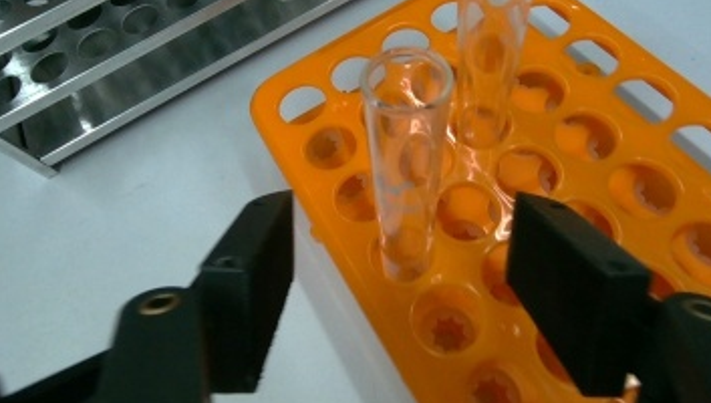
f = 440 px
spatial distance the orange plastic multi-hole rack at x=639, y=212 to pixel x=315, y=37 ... 181 mm
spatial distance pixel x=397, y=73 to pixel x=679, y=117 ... 107 mm
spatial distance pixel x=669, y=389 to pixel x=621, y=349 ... 10 mm
